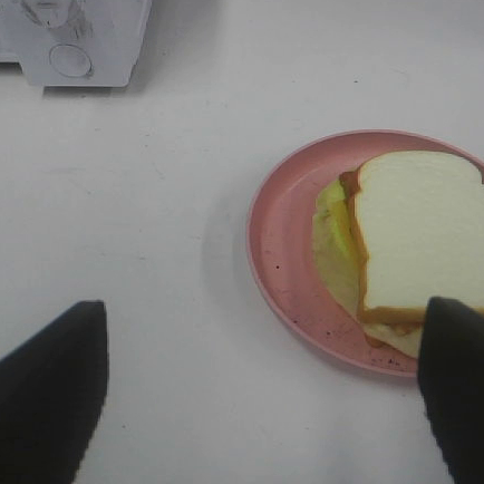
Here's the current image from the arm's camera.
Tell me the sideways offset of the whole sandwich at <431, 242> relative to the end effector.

11.1 cm right

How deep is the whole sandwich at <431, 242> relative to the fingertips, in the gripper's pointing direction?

21.7 cm

